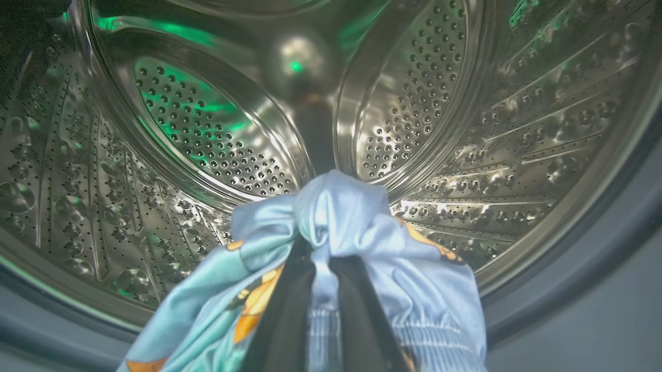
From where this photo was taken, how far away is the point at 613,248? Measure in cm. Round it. Looks like 11 cm.
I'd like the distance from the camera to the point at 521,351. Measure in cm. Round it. Estimated at 12 cm.
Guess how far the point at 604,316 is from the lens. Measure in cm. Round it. 10 cm from the camera.
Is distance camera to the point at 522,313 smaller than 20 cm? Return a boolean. true
